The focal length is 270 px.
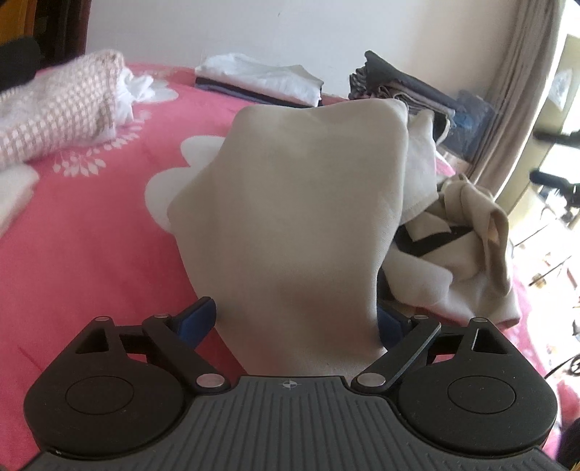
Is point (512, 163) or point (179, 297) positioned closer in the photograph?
point (179, 297)

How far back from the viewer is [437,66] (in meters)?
1.20

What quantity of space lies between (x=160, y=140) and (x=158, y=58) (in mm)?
1348

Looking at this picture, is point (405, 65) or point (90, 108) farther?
point (405, 65)

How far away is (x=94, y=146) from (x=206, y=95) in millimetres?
279

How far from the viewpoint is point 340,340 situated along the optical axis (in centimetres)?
12.3

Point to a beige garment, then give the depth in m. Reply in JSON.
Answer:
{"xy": [297, 217], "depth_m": 0.144}

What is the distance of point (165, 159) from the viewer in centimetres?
26.8

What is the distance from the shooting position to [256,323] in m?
0.13

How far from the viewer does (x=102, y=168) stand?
0.23 m

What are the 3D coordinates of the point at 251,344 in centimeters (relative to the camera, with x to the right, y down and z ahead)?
(-2.3, 5.5, 13.0)

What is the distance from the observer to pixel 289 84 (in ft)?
1.68

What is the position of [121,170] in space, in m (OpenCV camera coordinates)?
(-0.181, -0.068, 0.232)

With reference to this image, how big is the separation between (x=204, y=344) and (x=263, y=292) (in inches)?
1.94

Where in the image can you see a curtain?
[518,91]

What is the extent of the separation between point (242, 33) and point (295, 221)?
4.746 ft

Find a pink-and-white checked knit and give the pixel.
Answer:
[62,116]

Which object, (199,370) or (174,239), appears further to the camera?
(174,239)

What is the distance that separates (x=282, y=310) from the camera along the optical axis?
12.5cm

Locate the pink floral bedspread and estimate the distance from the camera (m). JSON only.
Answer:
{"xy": [91, 225], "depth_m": 0.175}

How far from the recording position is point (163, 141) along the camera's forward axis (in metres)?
0.29
